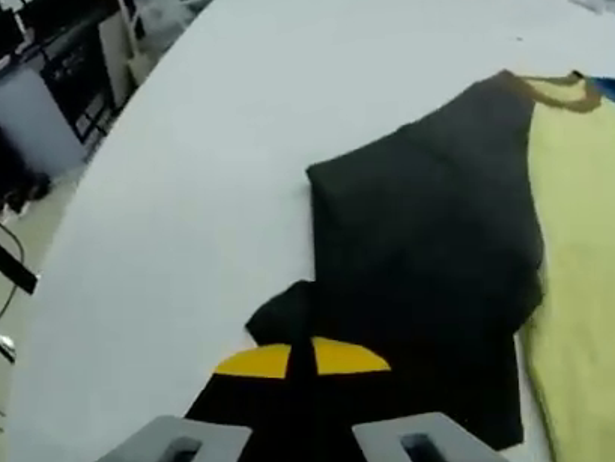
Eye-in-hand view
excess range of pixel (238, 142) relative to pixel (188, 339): 8.2 cm
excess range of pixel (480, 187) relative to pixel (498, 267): 3.2 cm
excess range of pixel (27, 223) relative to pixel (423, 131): 116.0 cm
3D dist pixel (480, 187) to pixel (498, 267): 5.2 cm
